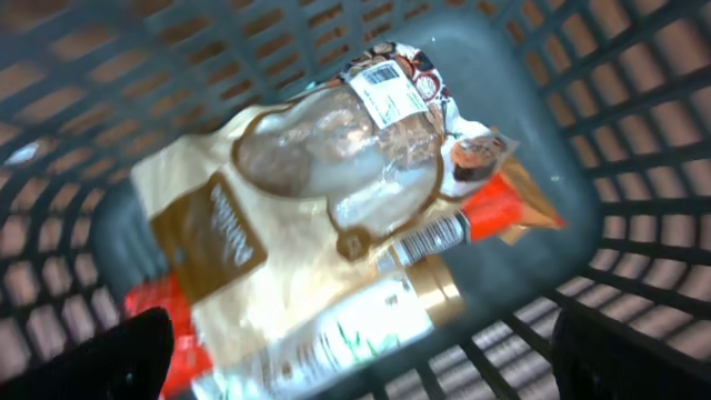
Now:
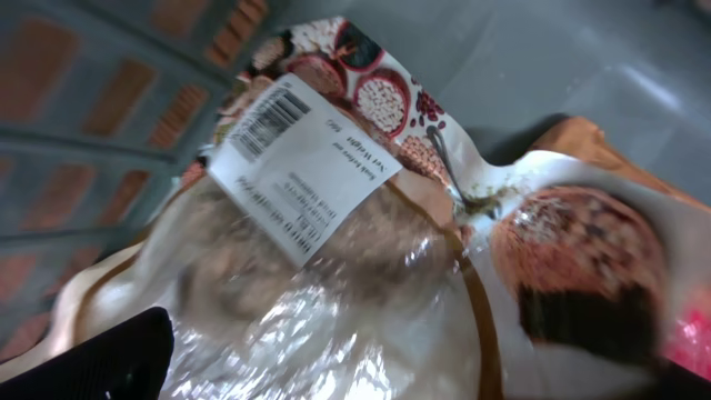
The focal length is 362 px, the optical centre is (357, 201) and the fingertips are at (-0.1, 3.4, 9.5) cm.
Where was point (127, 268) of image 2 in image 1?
[281, 112]
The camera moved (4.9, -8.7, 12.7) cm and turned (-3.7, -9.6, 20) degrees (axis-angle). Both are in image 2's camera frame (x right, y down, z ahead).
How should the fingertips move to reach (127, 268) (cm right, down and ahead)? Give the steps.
Same point in image 1: (281, 112)
Lens distortion: small
Corrected for the turn = (281, 112) rotated by (3.7, 9.6, -20) degrees = (312, 111)
Disparity in x = 312 - 127 = 185 px
Pixels from centre = 312 - 357 = -45 px
Depth = (focal length × move right - pixels from centre × move ahead) / disparity = (362 × 4.9 - (-45) × 12.7) / 185 = (1773.8 - (-571.5)) / 185 = 2345.3 / 185 = 12.7 cm
Right of the camera = (x - centre x) × depth / focal length = (127 - 357) × 12.7 / 362 = -8.1 cm
Down from the camera = (y - centre y) × depth / focal length = (268 - 201) × 12.7 / 362 = 2.4 cm
Offset = (right, down, depth) - fingertips = (-8.1, 2.4, 12.7) - (-0.1, 3.4, 9.5) = (-8.0, -1.0, 3.2) cm
Between the fingers? no
